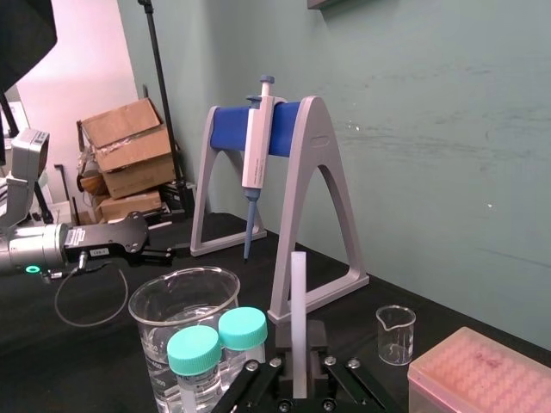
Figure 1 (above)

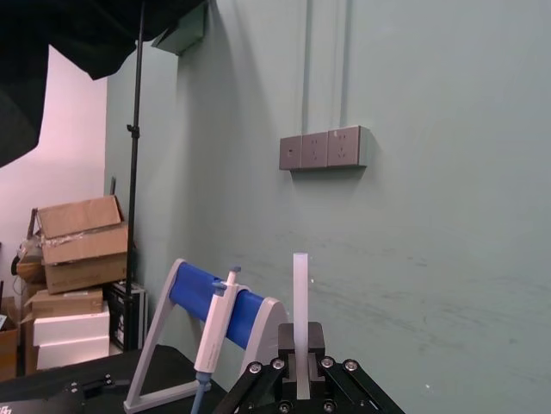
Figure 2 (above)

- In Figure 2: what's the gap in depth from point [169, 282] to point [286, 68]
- about 0.34 m
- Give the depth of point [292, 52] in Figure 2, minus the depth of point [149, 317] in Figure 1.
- 0.65 m
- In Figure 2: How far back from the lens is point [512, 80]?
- about 0.55 m
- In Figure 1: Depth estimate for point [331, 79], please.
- about 0.85 m
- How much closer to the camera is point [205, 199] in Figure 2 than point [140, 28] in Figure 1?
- 0.74 m
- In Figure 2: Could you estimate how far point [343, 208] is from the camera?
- about 0.81 m
